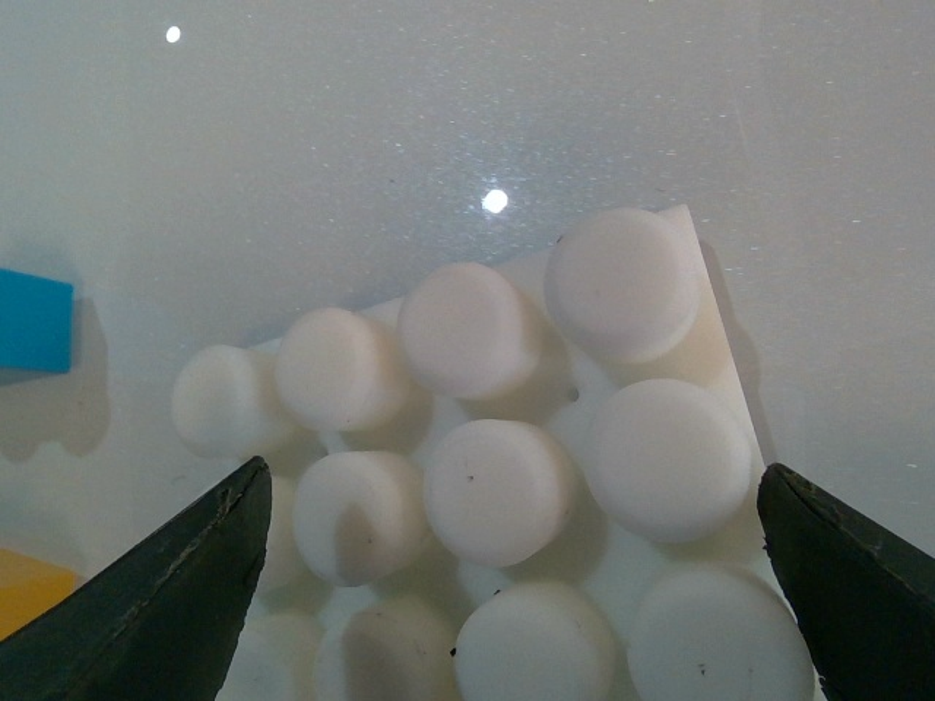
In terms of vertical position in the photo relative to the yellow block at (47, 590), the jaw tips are further up.
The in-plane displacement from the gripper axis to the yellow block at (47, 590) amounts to 12.8cm to the left and 7.0cm down.
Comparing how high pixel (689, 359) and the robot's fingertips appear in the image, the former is higher.
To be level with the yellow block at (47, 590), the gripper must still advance 3.3cm.
